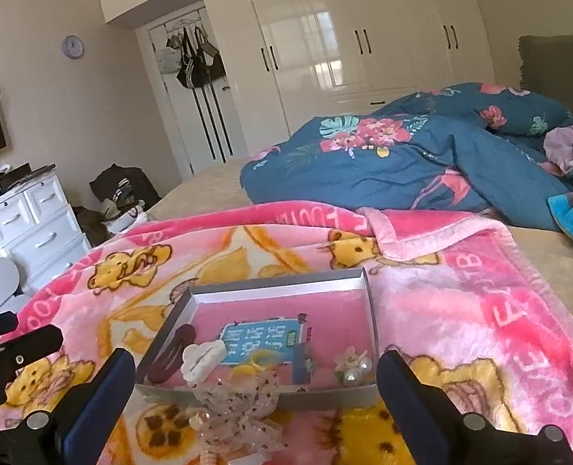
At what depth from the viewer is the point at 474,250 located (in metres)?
0.517

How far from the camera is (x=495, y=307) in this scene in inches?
14.19

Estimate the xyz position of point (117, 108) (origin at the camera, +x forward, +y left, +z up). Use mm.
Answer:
(2533, 1515, 1191)

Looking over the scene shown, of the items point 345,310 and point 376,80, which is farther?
point 376,80

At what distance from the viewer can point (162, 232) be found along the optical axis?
2.815 feet

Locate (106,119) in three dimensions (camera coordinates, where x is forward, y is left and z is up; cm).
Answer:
(236.9, 152.3, 103.2)

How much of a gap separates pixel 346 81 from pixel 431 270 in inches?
95.11

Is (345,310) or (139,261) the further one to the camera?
(139,261)

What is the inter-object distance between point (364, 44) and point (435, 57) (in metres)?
0.621

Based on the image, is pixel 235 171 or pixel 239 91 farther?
pixel 239 91

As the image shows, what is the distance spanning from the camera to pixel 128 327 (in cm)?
51.5

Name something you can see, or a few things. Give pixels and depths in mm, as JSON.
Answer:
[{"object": "grey box", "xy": [369, 304], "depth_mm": 425}, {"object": "sheer bow", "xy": [239, 406], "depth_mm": 288}]

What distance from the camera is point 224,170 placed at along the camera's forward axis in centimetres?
164.7

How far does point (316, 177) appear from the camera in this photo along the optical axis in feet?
2.372

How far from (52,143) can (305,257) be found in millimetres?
2121

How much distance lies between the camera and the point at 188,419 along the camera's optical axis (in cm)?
32.1

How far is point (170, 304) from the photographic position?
1.850 feet

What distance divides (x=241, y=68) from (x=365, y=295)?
8.545 feet
